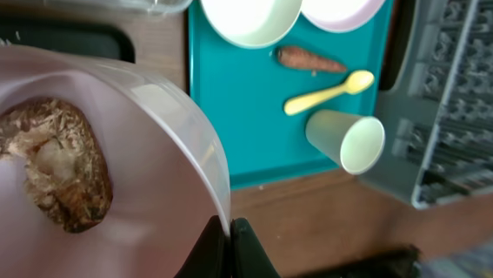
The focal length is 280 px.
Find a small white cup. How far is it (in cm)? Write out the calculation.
Location: (346, 135)
Opposite edges: (306, 136), (382, 148)
Span in the image = √((382 − 306)² + (148 − 136)²) = 77 px
Physical span ≈ 10.1 cm
Depth = focal length × physical span ÷ span in the image = 280 × 10.1 ÷ 77 = 36.7 cm
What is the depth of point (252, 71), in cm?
36.2
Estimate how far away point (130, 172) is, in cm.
14.5
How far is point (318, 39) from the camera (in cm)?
38.7
